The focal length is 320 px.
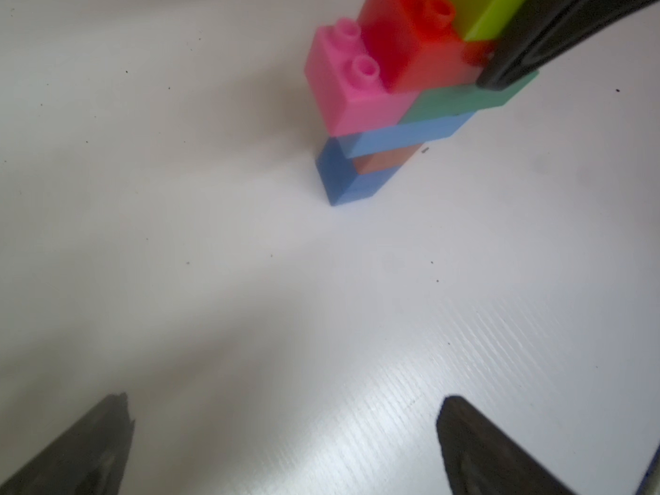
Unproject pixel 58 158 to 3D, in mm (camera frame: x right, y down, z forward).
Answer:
(-145, -44, 148)

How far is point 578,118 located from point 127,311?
0.38 metres

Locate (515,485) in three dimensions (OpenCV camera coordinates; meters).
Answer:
(0.037, 0.045, 0.073)

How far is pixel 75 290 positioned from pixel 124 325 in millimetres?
28

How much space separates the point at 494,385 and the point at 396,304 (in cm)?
7.2

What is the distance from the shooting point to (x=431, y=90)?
119mm

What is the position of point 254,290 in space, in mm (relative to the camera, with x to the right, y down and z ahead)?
(-42, 22, 168)

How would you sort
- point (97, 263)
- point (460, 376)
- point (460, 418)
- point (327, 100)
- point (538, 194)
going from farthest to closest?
point (538, 194) > point (460, 376) > point (97, 263) > point (327, 100) > point (460, 418)

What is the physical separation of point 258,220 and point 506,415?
6.95 inches

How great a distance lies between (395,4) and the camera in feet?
0.33

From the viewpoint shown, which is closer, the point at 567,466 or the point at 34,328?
the point at 34,328

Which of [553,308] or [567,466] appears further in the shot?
[553,308]

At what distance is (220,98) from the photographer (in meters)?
0.19

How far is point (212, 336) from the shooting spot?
155 mm

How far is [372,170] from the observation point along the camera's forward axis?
0.17m

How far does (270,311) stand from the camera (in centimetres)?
16.8

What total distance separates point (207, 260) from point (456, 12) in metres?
0.14

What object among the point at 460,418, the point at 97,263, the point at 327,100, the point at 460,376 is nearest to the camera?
the point at 460,418

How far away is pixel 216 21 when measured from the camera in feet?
0.67

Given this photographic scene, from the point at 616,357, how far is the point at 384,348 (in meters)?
0.17

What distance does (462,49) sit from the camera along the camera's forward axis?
0.10m

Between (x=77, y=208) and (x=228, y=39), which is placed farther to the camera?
(x=228, y=39)

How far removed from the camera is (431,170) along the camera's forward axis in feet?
0.76
